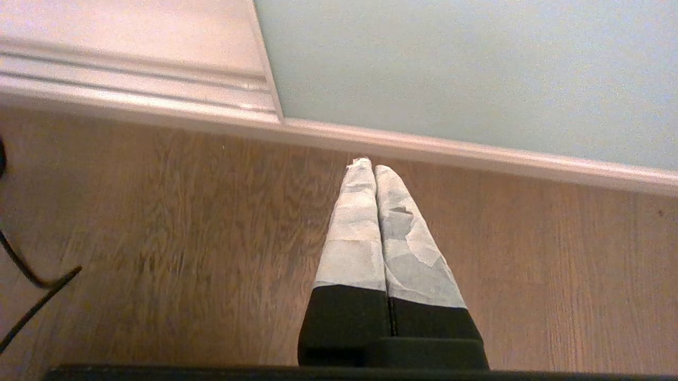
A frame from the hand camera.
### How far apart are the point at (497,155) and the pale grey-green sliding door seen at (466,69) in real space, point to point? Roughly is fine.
Approximately 10in

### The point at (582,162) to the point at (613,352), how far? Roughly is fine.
Approximately 14in

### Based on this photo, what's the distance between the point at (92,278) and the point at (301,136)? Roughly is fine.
Approximately 19in

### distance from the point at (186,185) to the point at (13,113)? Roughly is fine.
Approximately 16in

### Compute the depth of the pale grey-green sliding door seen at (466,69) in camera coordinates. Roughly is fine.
Approximately 17in

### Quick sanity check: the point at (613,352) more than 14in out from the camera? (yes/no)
Yes

